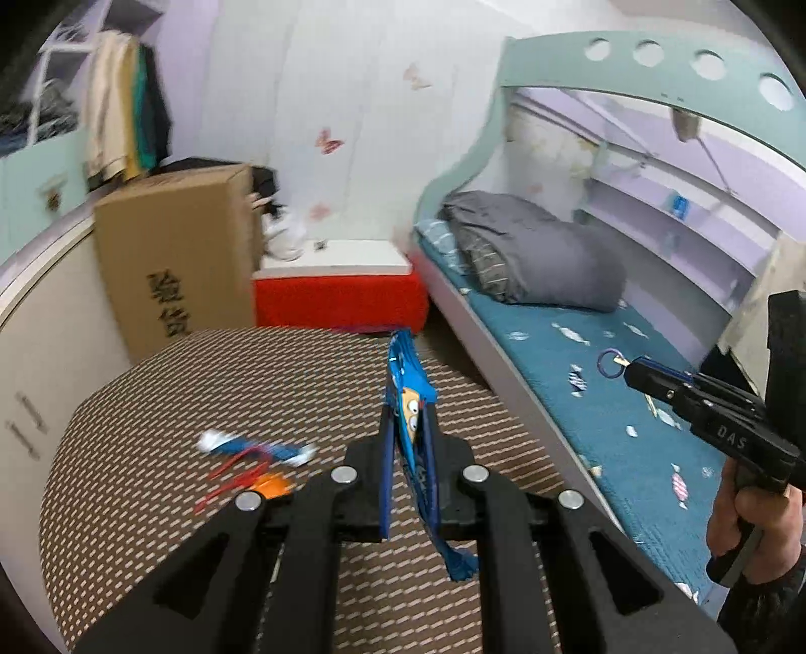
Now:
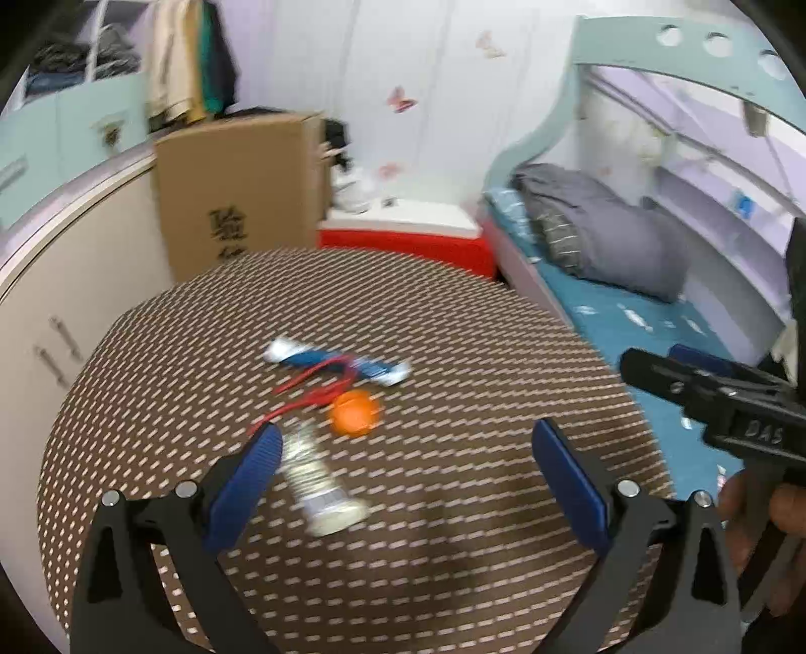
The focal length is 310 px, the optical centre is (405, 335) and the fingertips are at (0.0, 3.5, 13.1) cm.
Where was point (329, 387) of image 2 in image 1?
[252, 469]
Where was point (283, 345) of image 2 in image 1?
[212, 435]
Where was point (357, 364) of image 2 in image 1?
[271, 449]
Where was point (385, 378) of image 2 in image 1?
[294, 459]
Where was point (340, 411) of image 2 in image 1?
[262, 489]
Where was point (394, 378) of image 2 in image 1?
[301, 458]
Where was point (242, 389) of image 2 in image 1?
[185, 475]
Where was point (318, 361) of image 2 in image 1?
[241, 448]
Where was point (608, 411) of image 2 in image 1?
[512, 451]
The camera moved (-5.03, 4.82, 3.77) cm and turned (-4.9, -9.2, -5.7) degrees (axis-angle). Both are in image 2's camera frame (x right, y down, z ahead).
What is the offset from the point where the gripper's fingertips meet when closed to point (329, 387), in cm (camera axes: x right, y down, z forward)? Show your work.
Match in image 1: (252, 469)
Lens distortion: too large to triangulate
Depth by eye ≈ 21.4 cm
Right of the camera ≈ -5.4 cm
Down from the camera ≈ 3.7 cm
From the fingertips = (right, down, depth) − fingertips = (-5.4, 3.7, 21.4) − (0.0, 3.5, 13.1) = (-5.4, 0.2, 8.3) cm
Between the fingers? no
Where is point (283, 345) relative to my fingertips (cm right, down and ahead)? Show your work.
Match in image 1: (212, 435)
Lens distortion: too large to triangulate
Depth by eye ≈ 23.1 cm
Right of the camera ≈ -9.6 cm
Down from the camera ≈ 0.8 cm
From the fingertips = (right, down, depth) − fingertips = (-9.6, 0.8, 23.1) − (0.0, 3.5, 13.1) = (-9.6, -2.7, 10.0) cm
Between the fingers? no
